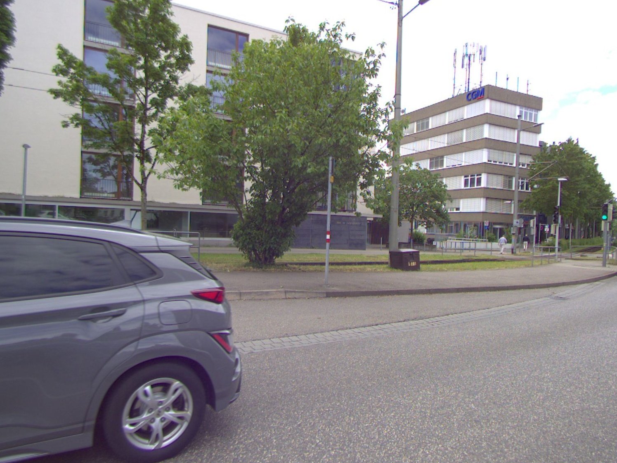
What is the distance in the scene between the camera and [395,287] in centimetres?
997

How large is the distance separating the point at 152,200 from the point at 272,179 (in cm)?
1285

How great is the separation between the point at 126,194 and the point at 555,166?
47142mm

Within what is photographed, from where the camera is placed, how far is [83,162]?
24.2 metres

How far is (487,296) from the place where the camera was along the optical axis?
9.97 m

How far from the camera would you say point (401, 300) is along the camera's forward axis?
8.79 metres

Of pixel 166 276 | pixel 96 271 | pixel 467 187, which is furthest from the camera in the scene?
pixel 467 187

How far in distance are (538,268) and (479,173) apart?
44848 mm

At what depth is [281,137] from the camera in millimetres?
9324

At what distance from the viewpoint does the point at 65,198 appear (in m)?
20.3

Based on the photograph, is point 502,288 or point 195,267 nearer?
point 195,267

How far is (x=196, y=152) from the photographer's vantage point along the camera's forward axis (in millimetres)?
9873

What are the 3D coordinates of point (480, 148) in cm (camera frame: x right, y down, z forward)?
(2418, -1121, 5733)

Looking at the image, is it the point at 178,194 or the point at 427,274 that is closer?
the point at 427,274

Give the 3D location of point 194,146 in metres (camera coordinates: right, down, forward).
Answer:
(-2.70, -1.93, 9.59)

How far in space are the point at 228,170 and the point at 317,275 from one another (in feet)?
11.5

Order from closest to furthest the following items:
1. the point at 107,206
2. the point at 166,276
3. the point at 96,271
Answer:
the point at 96,271, the point at 166,276, the point at 107,206

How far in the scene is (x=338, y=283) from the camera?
9.73 metres

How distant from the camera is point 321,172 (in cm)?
1047

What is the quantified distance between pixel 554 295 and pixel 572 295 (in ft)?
1.29

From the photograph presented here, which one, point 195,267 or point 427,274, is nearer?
point 195,267

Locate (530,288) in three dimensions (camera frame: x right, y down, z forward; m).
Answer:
(6.28, 1.56, 11.54)

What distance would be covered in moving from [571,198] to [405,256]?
56.0 m
